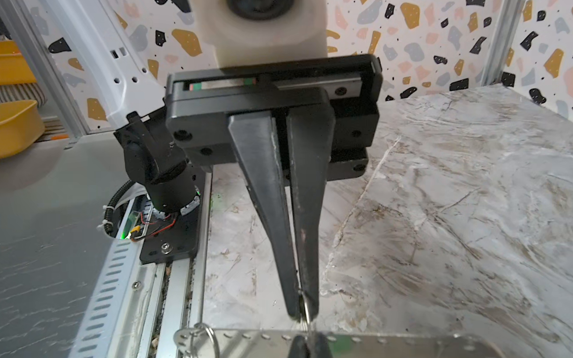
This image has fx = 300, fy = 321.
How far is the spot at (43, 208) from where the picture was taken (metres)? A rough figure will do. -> ~0.51 metres
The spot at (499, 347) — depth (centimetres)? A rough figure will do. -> ~27 centimetres
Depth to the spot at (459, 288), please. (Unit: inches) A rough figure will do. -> ~13 inches
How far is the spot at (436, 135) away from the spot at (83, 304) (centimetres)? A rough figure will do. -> ~60 centimetres
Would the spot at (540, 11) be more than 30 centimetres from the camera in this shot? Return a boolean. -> true
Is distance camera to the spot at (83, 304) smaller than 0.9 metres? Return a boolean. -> true
